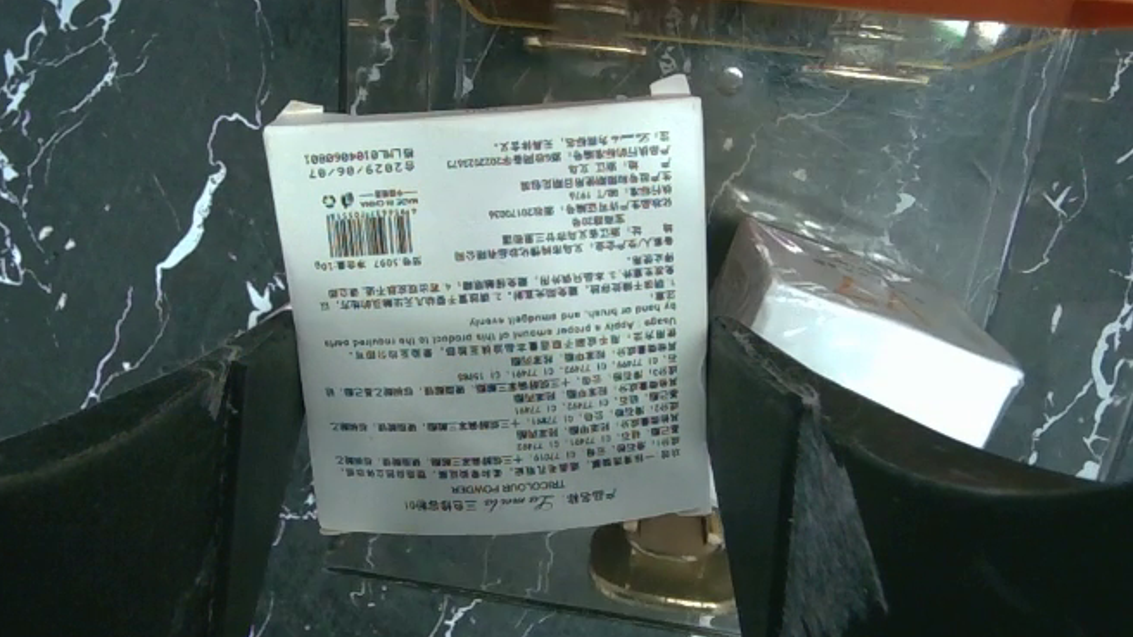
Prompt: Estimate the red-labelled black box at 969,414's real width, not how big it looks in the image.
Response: I don't see the red-labelled black box anywhere in the frame.

